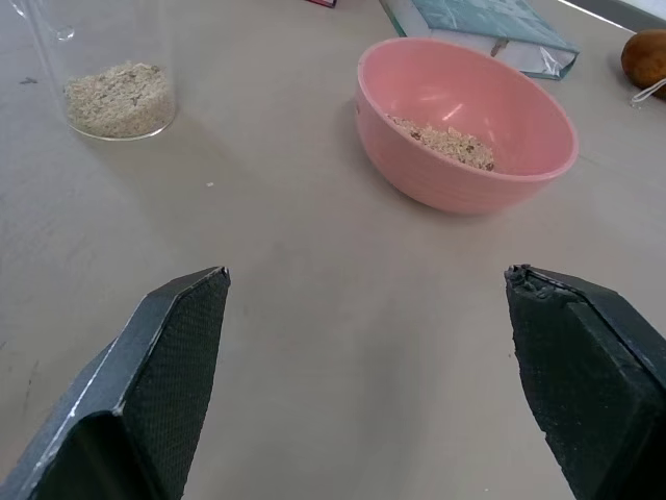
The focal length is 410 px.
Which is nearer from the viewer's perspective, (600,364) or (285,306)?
(600,364)

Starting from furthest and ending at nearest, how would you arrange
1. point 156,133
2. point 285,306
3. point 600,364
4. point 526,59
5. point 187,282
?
point 526,59 > point 156,133 > point 285,306 > point 187,282 > point 600,364

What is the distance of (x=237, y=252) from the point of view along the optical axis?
19.6 cm

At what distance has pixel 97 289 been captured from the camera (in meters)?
0.17

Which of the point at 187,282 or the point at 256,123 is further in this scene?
the point at 256,123

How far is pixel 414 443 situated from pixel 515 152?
0.19 m

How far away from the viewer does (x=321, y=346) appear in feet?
0.57

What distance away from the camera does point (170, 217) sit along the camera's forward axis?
0.20m

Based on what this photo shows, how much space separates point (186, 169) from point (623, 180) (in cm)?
32.4

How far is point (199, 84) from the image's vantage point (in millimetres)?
274

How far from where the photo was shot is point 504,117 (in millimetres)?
271

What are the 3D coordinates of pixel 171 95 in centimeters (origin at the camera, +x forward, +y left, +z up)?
(24.3, 9.3, 9.2)

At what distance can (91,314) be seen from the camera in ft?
0.53

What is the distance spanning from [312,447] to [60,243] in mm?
138

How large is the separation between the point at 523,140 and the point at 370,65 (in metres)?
0.11

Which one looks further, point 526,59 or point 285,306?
point 526,59

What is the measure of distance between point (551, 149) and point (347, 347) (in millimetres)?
178

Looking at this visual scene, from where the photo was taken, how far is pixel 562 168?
0.707 feet

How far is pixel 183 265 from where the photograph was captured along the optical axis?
0.606ft

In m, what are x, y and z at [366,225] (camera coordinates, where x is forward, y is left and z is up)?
(0.225, -0.022, 0.014)

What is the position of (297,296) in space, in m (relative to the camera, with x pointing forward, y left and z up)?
(0.187, 0.014, -0.021)

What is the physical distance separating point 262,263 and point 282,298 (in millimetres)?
21

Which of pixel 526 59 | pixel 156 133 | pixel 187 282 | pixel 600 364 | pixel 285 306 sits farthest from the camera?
pixel 526 59
